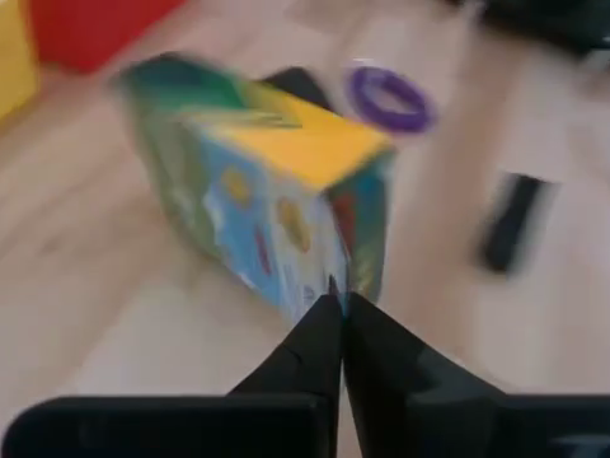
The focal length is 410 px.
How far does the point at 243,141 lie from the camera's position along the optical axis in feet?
0.408

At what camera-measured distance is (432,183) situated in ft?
0.788

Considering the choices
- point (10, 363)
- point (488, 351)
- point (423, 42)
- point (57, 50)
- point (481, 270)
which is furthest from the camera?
point (423, 42)

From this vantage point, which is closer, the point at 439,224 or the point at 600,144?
the point at 439,224

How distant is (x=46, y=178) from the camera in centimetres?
20.6

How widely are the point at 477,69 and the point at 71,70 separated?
0.280 m

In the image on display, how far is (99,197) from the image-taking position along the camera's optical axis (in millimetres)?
204

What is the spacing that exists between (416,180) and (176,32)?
193 millimetres

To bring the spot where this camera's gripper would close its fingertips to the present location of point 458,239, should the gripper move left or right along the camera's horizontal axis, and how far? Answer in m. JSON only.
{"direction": "right", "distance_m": 0.072}

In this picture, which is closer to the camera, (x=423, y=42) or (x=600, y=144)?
(x=600, y=144)

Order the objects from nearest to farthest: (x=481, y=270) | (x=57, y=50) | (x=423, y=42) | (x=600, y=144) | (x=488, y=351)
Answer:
(x=488, y=351) → (x=481, y=270) → (x=57, y=50) → (x=600, y=144) → (x=423, y=42)

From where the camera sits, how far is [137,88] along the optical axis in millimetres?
146

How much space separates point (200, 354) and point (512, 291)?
154 mm

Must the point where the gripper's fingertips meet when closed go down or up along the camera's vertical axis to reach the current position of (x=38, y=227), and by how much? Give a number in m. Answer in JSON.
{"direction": "up", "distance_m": 0.021}

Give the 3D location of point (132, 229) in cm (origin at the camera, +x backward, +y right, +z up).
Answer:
(-19.7, -8.3, 0.0)

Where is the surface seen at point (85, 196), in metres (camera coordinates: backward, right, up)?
(-0.203, -0.109, 0.016)

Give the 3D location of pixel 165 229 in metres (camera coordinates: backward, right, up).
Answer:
(-0.200, -0.067, 0.000)

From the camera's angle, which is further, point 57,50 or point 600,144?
point 600,144

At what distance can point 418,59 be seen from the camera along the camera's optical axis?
1.010ft

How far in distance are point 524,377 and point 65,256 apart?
8.41 inches

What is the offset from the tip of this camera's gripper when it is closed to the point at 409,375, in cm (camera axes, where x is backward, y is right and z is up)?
(4.6, 0.6, -0.3)

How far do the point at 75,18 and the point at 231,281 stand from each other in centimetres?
16.2

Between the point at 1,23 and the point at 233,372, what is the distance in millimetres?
186

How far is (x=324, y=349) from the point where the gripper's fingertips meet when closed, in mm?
37

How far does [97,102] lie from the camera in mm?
239

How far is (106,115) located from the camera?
0.769 feet

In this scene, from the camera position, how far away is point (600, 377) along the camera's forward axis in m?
0.187
